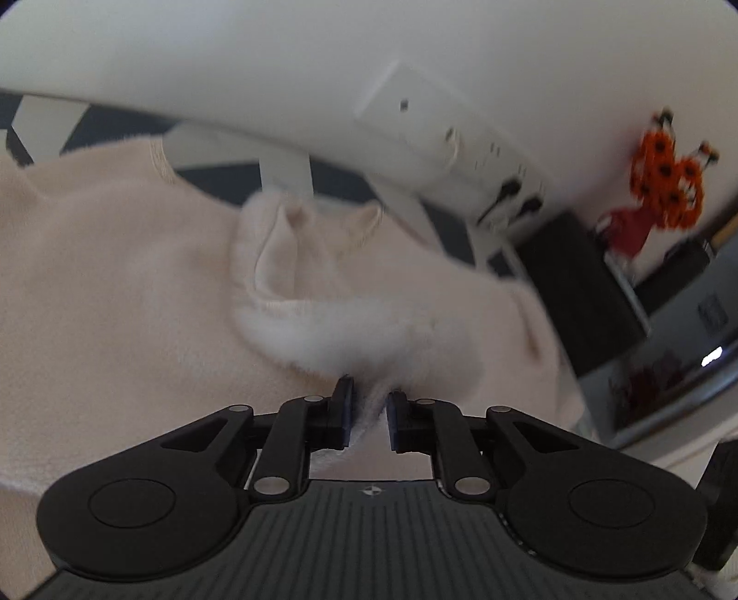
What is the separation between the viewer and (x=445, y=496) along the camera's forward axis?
5.8 centimetres

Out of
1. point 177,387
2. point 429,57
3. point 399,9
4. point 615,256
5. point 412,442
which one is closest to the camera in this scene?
point 412,442

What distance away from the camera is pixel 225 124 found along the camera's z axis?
33.2 cm

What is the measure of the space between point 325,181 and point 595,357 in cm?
51.5

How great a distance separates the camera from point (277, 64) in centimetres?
29.5

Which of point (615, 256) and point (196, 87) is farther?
point (615, 256)

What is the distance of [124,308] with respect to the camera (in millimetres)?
156

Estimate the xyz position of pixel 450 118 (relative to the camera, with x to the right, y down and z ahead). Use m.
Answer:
(0.110, -0.255, 0.414)

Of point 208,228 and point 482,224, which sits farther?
point 482,224

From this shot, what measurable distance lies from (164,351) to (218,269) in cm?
6.8

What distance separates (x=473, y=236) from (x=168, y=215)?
0.50 meters

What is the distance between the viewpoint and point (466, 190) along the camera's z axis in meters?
0.54

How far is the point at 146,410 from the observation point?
0.14 metres

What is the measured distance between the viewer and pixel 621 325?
0.46 m

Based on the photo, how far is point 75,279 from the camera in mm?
145

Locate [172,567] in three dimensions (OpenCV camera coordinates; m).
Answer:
(-0.030, 0.040, 0.034)

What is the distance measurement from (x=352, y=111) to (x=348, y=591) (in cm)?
43.4

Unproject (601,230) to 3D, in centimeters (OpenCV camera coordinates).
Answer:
(45.8, -14.6, 55.5)

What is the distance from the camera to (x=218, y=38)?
0.802ft

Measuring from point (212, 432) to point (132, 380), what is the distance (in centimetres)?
9.8

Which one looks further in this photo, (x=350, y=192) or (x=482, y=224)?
(x=482, y=224)

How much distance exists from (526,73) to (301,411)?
513 millimetres

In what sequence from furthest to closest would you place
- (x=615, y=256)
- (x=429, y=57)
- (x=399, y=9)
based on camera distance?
(x=615, y=256) → (x=429, y=57) → (x=399, y=9)
